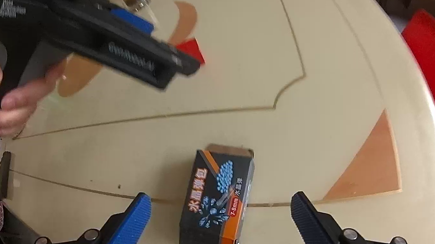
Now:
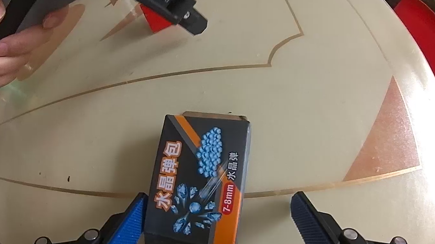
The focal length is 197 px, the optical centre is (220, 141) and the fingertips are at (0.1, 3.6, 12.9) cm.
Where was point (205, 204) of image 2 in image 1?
[220, 209]
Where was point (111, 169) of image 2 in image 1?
[155, 182]
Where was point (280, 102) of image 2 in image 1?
[279, 138]
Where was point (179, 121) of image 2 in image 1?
[205, 155]
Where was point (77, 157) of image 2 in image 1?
[126, 171]
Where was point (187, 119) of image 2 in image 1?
[211, 153]
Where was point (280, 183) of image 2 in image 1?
[274, 198]
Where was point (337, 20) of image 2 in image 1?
[339, 57]
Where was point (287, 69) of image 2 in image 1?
[288, 111]
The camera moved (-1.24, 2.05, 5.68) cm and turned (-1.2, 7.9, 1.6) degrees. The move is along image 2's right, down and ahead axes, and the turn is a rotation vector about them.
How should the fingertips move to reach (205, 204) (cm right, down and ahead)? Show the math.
In image 1: (220, 209)
Lens distortion: small
With the camera's turn undone = (220, 209) rotated by (1.2, -7.9, -1.6) degrees = (195, 205)
Shift in x = 195 - 205 = -10 px
Pixels from centre = 195 - 220 = -25 px
Depth = (focal length * move right - pixels from centre * move ahead) / shift = (197 * (-1.24) - (-25) * 5.68) / (-10) = (-244.28 - (-142)) / (-10) = -102.28 / (-10) = 10.2 cm
Right of the camera = (x - centre x) * depth / focal length = (205 - 220) * 10.2 / 197 = -0.8 cm
Down from the camera = (y - centre y) * depth / focal length = (204 - 141) * 10.2 / 197 = 3.3 cm
From the fingertips = (right, down, depth) - fingertips = (-0.8, 3.3, 10.2) - (0.1, 3.6, 12.9) = (-0.9, -0.3, -2.7) cm
Is that point where the fingertips would close? maybe
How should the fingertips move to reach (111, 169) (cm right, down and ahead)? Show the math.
In image 1: (155, 182)
Lens distortion: too large to triangulate
Depth ~ 13.7 cm
Right of the camera ~ -8.6 cm
Down from the camera ~ 2.2 cm
From the fingertips = (right, down, depth) - fingertips = (-8.6, 2.2, 13.7) - (0.1, 3.6, 12.9) = (-8.7, -1.4, 0.8) cm
Is that point where the fingertips would close? no
